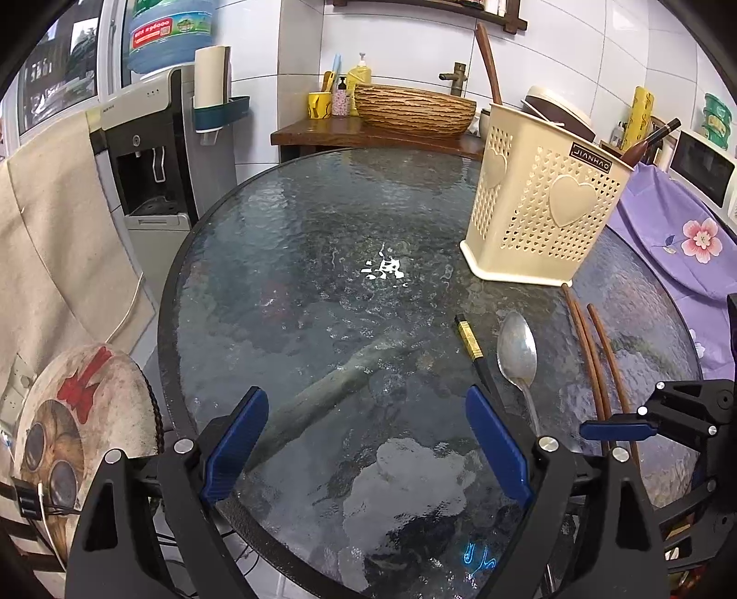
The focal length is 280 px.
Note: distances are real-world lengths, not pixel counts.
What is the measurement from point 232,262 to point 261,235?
0.161 ft

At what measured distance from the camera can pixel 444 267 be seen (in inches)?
10.17

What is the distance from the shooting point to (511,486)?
0.064 m

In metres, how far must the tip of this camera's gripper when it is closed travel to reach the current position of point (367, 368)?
0.047

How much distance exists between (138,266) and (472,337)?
1.087m

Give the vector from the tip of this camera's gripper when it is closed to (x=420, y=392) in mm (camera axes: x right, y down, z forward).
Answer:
(33, 16, 37)

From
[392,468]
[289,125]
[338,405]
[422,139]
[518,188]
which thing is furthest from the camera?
[289,125]

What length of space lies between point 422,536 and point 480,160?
0.794 m

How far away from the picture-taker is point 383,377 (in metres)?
0.174

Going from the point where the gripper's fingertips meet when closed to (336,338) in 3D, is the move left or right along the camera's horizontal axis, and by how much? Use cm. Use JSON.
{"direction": "left", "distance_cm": 2.2}

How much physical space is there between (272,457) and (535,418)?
165 mm

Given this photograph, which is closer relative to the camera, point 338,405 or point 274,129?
point 338,405

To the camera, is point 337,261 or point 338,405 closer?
point 338,405

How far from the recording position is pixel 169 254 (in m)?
0.725

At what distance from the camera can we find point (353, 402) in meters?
0.160

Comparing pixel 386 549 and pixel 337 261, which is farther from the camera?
pixel 337 261

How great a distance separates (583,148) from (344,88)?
979 millimetres

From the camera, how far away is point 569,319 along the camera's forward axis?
22.5 cm

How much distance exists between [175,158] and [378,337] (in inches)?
27.57

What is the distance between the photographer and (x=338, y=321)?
0.203m

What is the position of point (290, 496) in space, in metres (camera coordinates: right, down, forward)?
(-0.040, 0.096, 0.118)

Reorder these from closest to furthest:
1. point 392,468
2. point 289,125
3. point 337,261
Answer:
point 392,468 < point 337,261 < point 289,125

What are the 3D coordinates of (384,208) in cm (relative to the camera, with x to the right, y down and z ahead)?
(2.1, -12.5, 33.4)

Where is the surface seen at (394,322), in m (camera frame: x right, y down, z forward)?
(0.019, 0.009, 0.206)

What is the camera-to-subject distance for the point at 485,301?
23.0 cm

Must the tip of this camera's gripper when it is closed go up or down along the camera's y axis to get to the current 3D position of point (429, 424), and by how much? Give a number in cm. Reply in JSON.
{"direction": "down", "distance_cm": 3.2}

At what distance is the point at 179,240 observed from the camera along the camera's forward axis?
681 mm
